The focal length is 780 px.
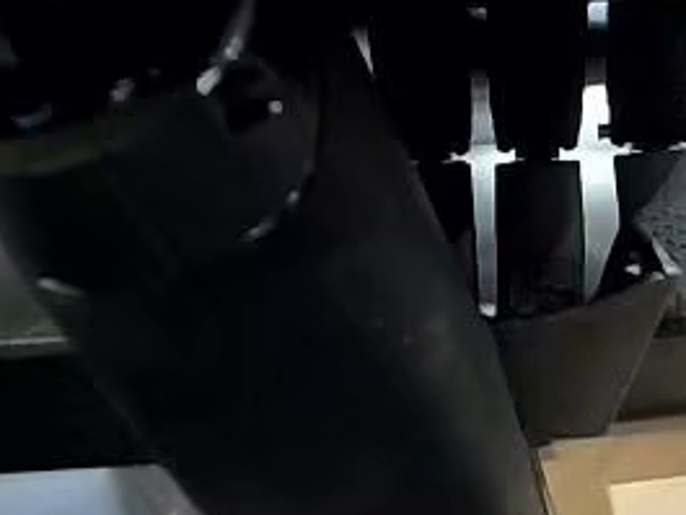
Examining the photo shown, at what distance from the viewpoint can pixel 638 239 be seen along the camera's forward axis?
4.45 inches

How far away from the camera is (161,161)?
0.189 ft

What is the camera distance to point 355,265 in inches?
2.39

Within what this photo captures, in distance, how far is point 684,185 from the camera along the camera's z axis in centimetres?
11.6

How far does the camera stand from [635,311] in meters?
0.109

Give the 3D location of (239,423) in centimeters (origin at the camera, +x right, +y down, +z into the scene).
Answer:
(-0.9, 1.4, 6.7)

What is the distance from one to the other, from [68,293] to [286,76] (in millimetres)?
23

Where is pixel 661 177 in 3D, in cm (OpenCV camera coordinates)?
(4.9, -1.3, 11.6)

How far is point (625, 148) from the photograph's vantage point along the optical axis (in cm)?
11.8

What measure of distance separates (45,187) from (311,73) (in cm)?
2.0

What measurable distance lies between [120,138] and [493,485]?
0.044 meters

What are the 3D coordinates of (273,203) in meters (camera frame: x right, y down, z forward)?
(-0.005, -0.004, 0.058)

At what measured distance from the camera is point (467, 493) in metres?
0.071

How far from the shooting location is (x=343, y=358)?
0.207ft

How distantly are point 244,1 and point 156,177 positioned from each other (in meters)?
0.014

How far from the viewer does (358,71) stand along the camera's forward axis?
6.3cm
